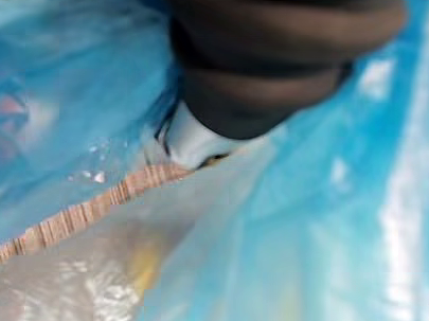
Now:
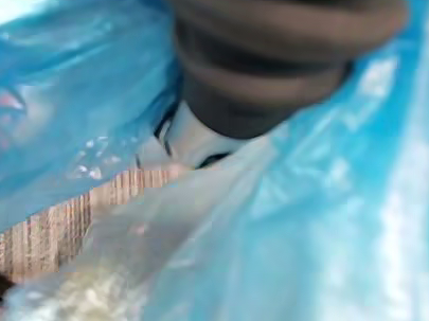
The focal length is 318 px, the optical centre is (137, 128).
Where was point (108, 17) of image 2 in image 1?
moved
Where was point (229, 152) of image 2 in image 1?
on the gripper
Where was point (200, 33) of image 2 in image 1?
on the gripper
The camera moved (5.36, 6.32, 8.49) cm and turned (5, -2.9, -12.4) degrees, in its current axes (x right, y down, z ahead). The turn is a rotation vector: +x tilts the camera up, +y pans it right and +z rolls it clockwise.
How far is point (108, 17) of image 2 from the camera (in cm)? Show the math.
In image 1: it moved, so can't triangulate
Estimated depth ≈ 6.6 cm
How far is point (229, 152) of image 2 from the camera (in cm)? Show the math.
In image 1: it moves with the camera, so can't triangulate
Estimated depth ≈ 8.9 cm
